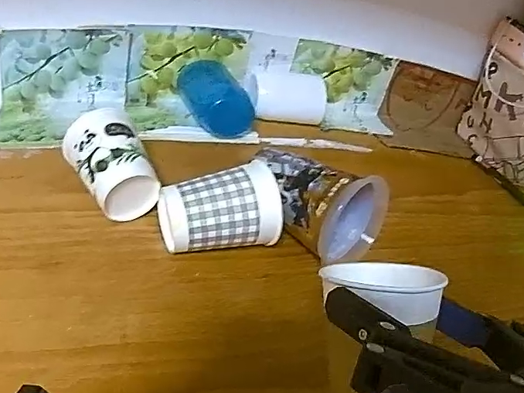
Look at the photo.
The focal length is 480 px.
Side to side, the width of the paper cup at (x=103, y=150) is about 59 mm.
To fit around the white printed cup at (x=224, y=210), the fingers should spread 59 mm.
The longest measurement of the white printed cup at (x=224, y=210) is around 96 mm.
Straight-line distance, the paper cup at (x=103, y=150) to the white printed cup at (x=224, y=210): 116 mm.
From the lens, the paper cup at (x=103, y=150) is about 385 mm away.
